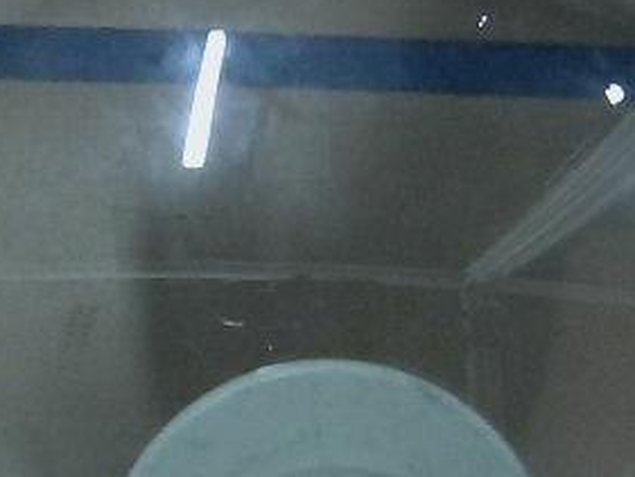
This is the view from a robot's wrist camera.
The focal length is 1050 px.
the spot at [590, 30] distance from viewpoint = 19.9 cm.
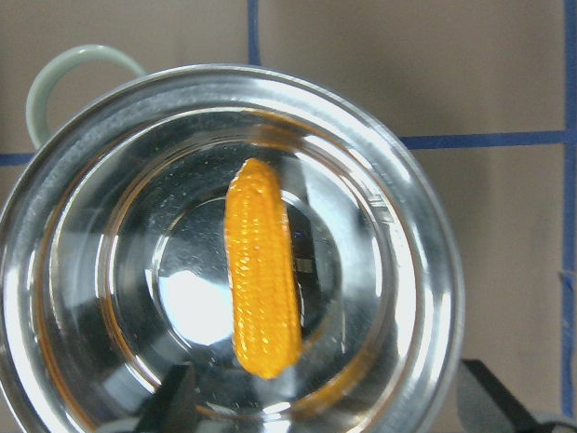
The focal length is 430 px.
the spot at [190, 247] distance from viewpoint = 30.4 cm.
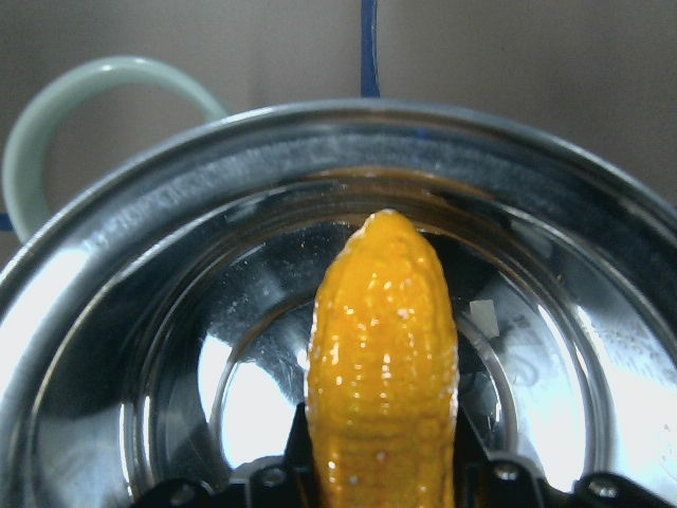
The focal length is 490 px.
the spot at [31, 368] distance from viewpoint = 13.9 cm.
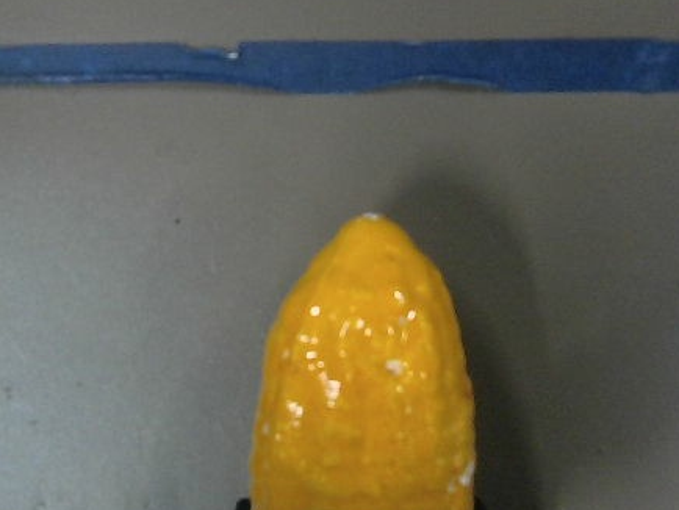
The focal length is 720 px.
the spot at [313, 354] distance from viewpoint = 11.9 cm.
